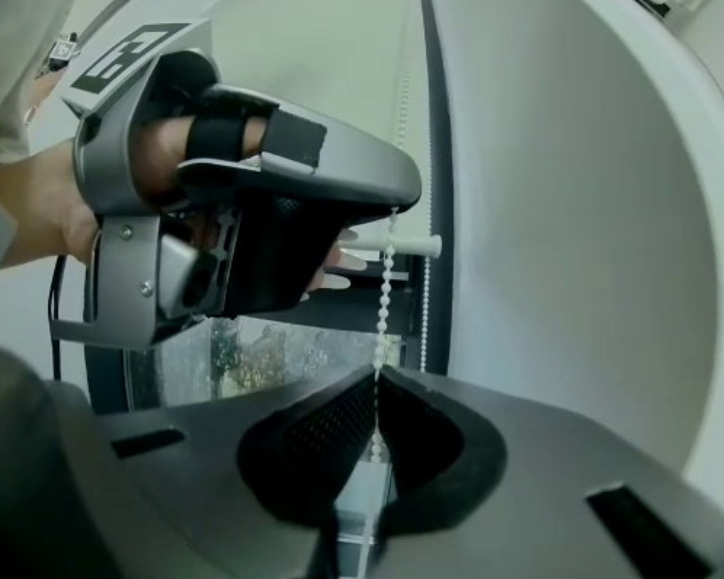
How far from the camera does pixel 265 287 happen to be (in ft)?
0.412

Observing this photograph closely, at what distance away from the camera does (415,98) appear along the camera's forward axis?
0.221 metres

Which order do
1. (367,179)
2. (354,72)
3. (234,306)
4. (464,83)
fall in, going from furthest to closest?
(354,72) > (464,83) > (234,306) > (367,179)

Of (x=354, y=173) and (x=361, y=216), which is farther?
(x=361, y=216)

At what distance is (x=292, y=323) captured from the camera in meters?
0.307

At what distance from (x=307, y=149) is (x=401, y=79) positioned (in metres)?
0.280

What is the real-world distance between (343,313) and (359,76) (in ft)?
1.122

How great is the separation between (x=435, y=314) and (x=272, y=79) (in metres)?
0.417

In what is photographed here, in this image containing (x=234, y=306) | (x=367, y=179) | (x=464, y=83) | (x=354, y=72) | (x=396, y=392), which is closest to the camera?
(x=396, y=392)

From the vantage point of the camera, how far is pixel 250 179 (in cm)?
8.7

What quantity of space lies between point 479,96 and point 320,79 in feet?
0.766

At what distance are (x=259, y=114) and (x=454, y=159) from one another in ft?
0.784

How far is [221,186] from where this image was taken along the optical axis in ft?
0.294

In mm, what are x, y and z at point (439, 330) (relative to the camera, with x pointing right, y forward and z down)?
(85, 233, 47)

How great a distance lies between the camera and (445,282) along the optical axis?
0.233 metres

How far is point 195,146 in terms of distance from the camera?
0.077 meters

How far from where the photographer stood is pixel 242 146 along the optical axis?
0.082 metres

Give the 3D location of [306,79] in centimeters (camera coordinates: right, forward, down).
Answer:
(-9.0, 23.6, -30.6)

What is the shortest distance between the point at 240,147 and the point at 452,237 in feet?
0.726

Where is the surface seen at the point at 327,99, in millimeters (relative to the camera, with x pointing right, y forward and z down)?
(-51, 232, -253)

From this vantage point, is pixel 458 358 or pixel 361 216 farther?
pixel 458 358

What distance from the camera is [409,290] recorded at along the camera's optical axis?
0.291m
